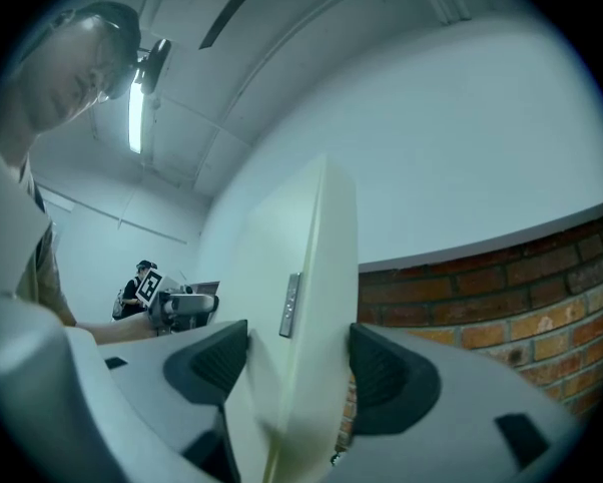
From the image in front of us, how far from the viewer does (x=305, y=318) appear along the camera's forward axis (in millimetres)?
74

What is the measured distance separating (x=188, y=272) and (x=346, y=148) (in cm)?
284.2

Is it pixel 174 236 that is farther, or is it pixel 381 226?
pixel 174 236

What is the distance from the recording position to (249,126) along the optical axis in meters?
1.521

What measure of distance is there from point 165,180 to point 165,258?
4.813ft

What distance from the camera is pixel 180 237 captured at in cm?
221.3

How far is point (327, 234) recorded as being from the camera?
0.104 metres

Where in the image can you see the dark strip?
(288, 304)

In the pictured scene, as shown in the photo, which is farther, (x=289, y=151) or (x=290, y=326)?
(x=289, y=151)

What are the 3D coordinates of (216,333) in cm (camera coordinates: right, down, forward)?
(-4.4, 4.8, 6.4)

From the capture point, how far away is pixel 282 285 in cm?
9.9

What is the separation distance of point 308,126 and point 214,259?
1187 mm

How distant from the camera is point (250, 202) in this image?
920 millimetres

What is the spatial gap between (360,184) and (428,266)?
10.41 inches

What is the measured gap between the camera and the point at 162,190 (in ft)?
6.856

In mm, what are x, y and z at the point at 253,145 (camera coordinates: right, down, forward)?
(-567, -1166, 1615)

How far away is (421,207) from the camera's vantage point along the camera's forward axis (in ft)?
0.790

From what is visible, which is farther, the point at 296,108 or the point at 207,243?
the point at 207,243
